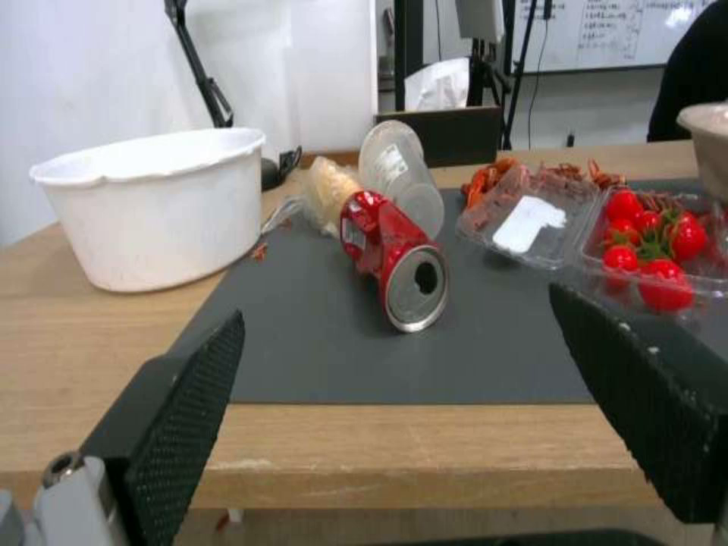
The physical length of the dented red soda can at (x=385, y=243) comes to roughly 13.3 centimeters.
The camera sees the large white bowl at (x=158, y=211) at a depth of 32.9 centimeters.
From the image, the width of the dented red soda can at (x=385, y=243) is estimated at 5.2 centimeters.
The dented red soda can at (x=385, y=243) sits 27.2 centimeters from the camera.
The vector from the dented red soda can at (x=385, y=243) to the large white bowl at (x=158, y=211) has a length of 21.0 centimeters.
